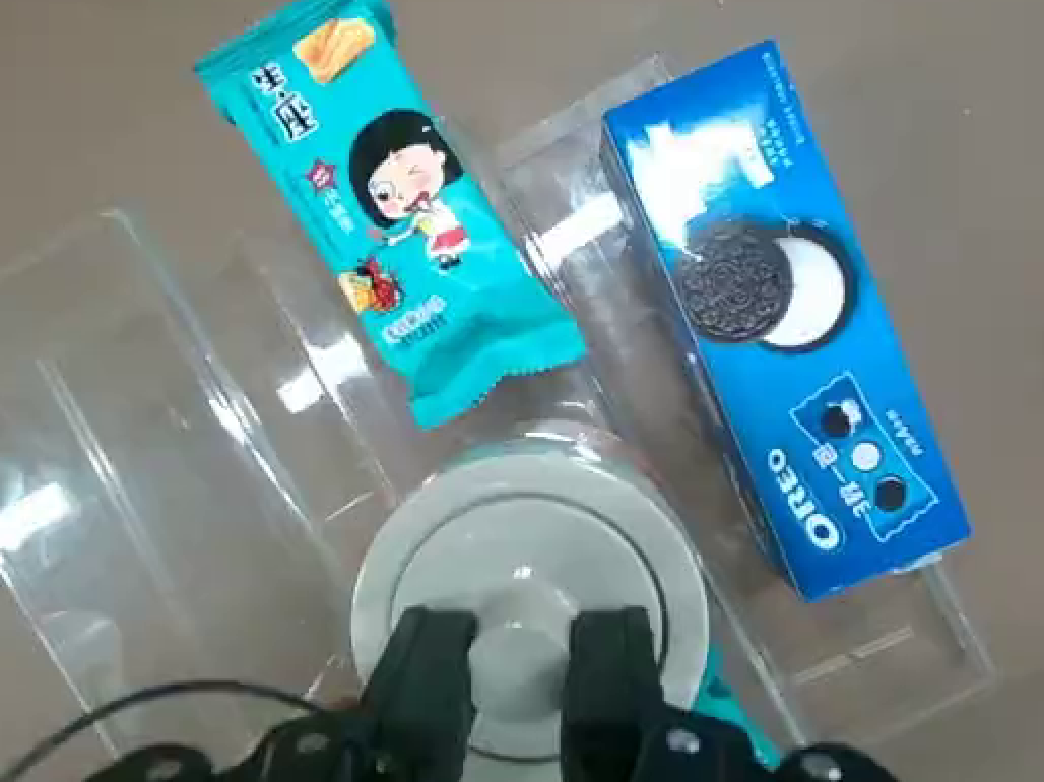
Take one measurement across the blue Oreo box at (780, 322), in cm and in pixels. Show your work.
True size ~ 17.4 cm
Edge pixels: (681, 77), (881, 572)
Size in pixels = sqrt((881 - 681)**2 + (572 - 77)**2) = 534 px
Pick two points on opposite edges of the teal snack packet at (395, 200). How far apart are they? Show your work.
True size ~ 11.7 cm
Edge pixels: (277, 13), (506, 375)
Size in pixels = sqrt((506 - 277)**2 + (375 - 13)**2) = 428 px
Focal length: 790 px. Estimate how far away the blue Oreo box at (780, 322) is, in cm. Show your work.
Distance from the camera = focal length * true size / size in pixels = 790 * 17.4 / 534 = 25.7 cm
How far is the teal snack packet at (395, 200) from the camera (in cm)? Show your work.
Distance from the camera = focal length * true size / size in pixels = 790 * 11.7 / 428 = 21.6 cm
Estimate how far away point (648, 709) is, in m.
0.113
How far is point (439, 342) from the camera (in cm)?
21.7
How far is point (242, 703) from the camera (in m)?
0.349
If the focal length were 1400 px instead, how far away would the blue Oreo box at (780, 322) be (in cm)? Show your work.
Distance from the camera = focal length * true size / size in pixels = 1400 * 17.4 / 534 = 45.6 cm
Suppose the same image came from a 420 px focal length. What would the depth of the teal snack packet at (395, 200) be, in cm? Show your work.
Distance from the camera = focal length * true size / size in pixels = 420 * 11.7 / 428 = 11.5 cm
